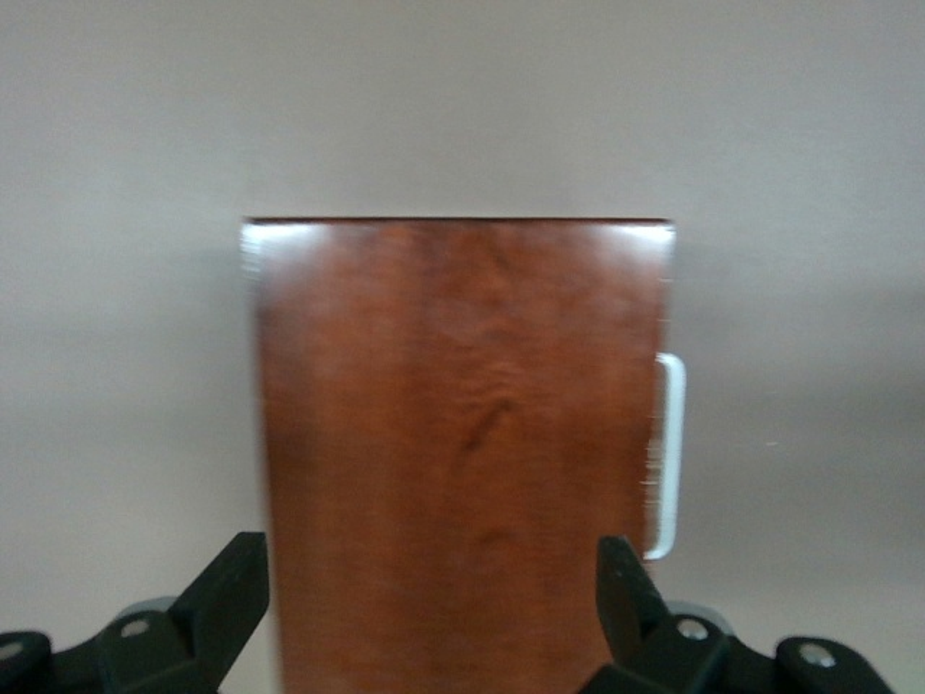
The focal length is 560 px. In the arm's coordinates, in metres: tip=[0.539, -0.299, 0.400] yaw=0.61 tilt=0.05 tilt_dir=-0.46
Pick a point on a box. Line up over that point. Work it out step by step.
Box: at (464, 447)
Where the gripper would land: (443, 410)
Error right in the picture ≈ 0.013 m
Error up in the picture ≈ -0.025 m
Picture right, in the arm's axes = (cos(yaw), sin(yaw)) = (cos(0.61), sin(0.61)) = (0.820, 0.573)
Picture up, in the arm's axes = (-sin(yaw), cos(yaw)) = (-0.573, 0.820)
Move = error right × picture right + error up × picture up = 0.013 × (0.820, 0.573) + (-0.025) × (-0.573, 0.820) = (0.025, -0.013) m
Target = tip + move = (0.539, -0.299) + (0.025, -0.013) = (0.564, -0.312) m
Length of the move = √(0.025² + (-0.013)²) = 0.028 m
Already lined up (within 0.02 m)? 0.028 ≥ 0.02, so no
